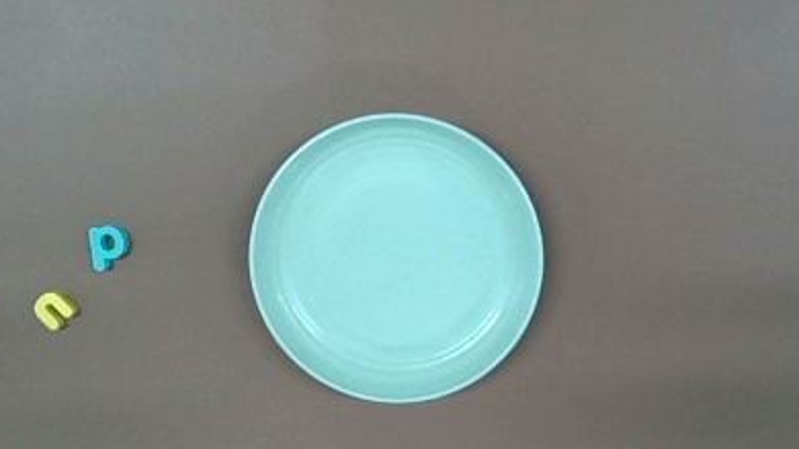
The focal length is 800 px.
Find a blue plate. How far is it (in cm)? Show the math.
Pixel: (396, 249)
Edge pixels: (293, 155), (499, 361)
Span in pixels = √((499 - 293)² + (361 - 155)²) = 291 px
Real span ≈ 19.7 cm
Depth = focal length · real span / span in pixels = 800 · 19.7 / 291 = 54.2 cm
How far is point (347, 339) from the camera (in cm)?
56.4
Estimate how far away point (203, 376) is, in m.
0.580
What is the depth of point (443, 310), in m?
0.561
